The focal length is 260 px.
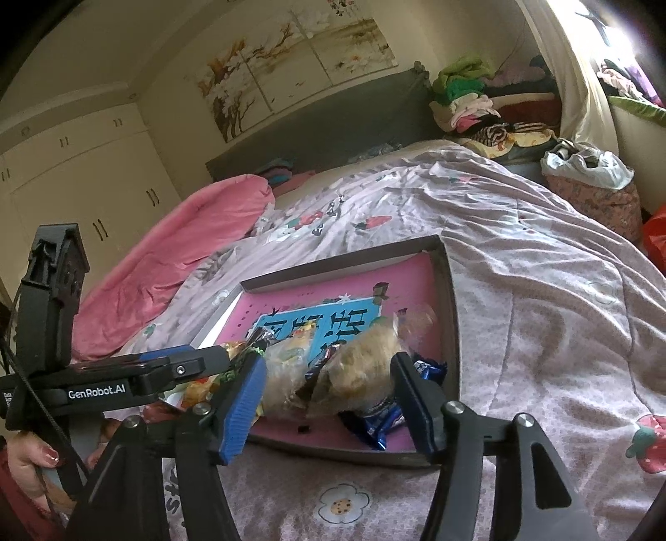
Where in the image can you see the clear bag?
(366, 366)

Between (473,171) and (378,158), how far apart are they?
1.06m

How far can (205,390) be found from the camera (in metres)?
0.21

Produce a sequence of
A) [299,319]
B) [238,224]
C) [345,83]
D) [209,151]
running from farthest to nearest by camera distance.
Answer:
[209,151], [345,83], [238,224], [299,319]

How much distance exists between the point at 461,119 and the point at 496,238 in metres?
1.39

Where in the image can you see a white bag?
[583, 167]

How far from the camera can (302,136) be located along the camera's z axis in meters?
1.86

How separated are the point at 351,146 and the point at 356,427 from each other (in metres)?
2.08

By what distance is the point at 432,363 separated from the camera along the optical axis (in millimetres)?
143

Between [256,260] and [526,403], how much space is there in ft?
1.69

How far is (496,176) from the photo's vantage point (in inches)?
16.44

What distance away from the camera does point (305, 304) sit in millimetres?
314

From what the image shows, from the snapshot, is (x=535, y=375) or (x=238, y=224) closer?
(x=535, y=375)

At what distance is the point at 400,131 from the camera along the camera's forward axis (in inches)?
64.02

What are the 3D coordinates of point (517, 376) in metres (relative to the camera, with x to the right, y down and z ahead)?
(0.132, 0.060, 0.137)

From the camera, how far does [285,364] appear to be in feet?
0.58

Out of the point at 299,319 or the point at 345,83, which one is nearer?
the point at 299,319

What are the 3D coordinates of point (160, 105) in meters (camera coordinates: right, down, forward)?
(-2.015, -2.213, 1.914)

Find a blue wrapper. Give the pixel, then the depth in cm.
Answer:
(383, 416), 12.9 cm

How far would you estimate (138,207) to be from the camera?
205.8cm
